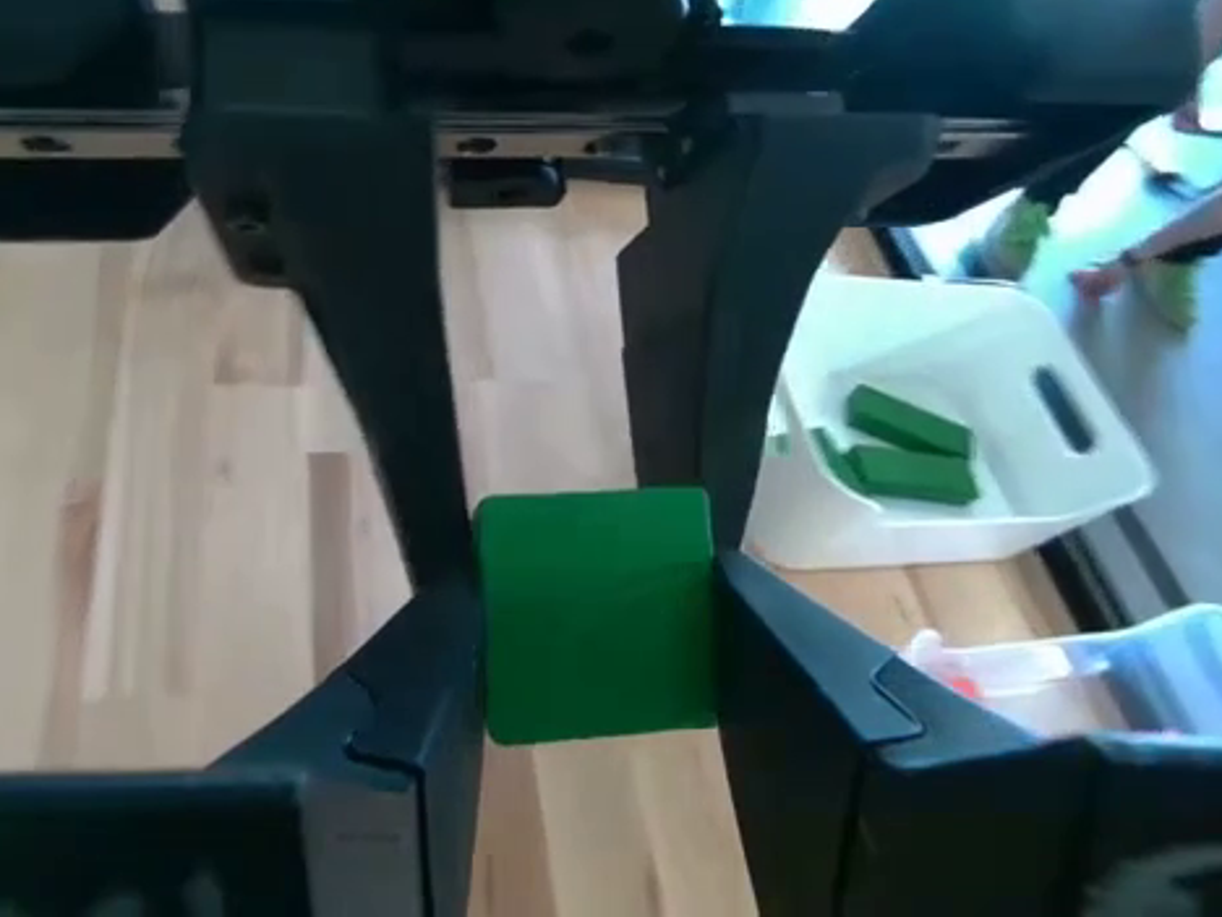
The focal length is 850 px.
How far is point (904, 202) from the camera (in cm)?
14.4
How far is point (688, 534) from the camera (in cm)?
10.2
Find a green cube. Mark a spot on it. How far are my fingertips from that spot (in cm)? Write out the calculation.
Where the fingertips would meet: at (593, 593), depth ≈ 10.9 cm
Green cube: at (594, 555), depth ≈ 10.0 cm
Ahead = object depth - fingertip depth = 10.0 - 10.9 = -0.9 cm
Right of the fingertips ≈ -0.1 cm
Down from the fingertips ≈ -0.6 cm
Total distance = √(ahead² + right² + down²) = √((-0.9)² + (-0.1)² + (-0.6)²) = 1.1 cm
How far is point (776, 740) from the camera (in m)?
0.07
